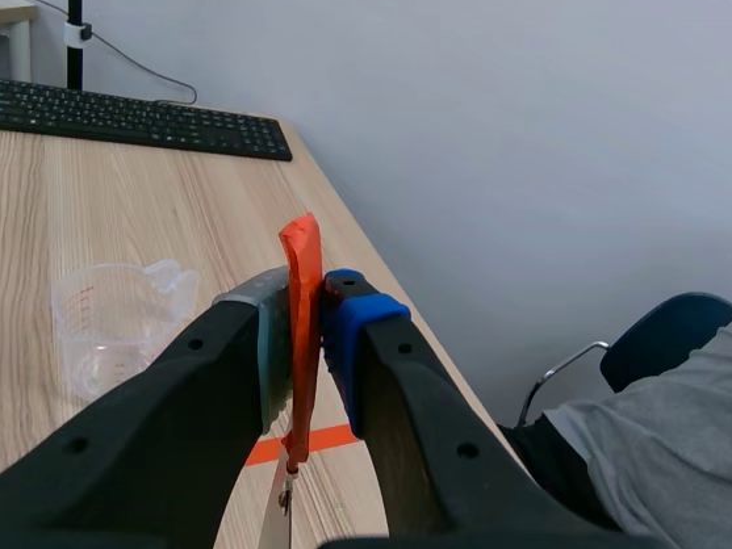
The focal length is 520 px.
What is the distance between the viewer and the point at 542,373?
107.4 cm

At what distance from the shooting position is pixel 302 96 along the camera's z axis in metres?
0.921

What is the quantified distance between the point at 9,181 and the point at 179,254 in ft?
0.694

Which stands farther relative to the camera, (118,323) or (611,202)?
(611,202)

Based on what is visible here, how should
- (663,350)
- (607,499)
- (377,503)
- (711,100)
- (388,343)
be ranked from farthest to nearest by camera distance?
1. (663,350)
2. (711,100)
3. (607,499)
4. (377,503)
5. (388,343)

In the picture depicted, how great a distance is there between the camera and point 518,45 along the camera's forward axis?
2.574 ft

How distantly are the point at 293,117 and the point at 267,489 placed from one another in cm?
71.0

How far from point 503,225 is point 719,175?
33.9cm

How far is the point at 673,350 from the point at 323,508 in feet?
2.223

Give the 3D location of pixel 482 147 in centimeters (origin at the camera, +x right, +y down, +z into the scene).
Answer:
(19.9, -21.6, 87.7)

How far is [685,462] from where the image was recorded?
0.628 meters

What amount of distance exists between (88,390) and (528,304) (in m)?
0.807

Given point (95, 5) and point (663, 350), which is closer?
point (663, 350)

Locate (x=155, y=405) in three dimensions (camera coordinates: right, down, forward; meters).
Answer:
(-0.029, 0.018, 0.071)

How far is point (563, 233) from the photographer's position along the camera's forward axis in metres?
0.912

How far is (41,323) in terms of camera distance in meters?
0.455

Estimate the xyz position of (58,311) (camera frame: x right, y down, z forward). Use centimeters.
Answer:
(-22.4, 2.7, 37.0)

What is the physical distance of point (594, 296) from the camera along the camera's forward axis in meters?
0.953

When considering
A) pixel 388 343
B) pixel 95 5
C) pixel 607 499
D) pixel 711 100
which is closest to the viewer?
pixel 388 343

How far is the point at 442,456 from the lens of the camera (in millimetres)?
65

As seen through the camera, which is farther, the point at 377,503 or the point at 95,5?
the point at 95,5

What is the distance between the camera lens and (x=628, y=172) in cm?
83.1

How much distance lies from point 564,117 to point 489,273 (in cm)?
31.6
